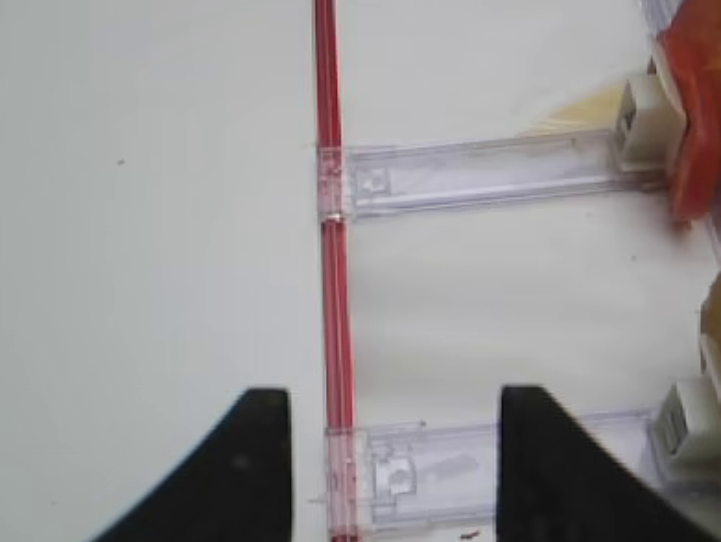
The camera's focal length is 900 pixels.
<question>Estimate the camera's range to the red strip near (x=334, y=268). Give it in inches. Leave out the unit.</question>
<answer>13.9</answer>
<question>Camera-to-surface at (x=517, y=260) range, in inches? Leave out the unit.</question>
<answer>13.8</answer>
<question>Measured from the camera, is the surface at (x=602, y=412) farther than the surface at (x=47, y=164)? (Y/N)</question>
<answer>N</answer>
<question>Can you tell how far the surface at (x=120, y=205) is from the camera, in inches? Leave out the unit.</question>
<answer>14.7</answer>
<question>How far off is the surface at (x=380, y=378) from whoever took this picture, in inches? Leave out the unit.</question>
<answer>13.0</answer>
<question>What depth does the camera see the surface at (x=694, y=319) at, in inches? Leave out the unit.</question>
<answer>13.1</answer>
